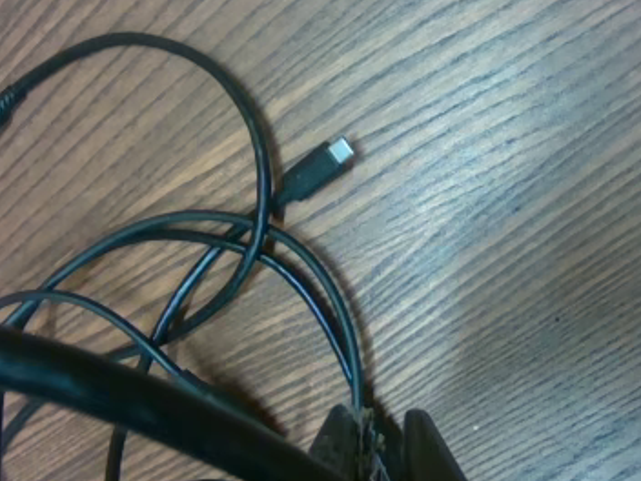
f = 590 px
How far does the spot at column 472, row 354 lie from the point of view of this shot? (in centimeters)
20.9 centimeters
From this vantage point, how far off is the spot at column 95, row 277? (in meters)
0.261 meters
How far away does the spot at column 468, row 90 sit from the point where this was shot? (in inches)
7.9 inches
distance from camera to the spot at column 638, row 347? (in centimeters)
19.0 centimeters
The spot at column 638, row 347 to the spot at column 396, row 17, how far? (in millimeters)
143 millimeters
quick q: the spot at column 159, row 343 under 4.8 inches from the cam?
no
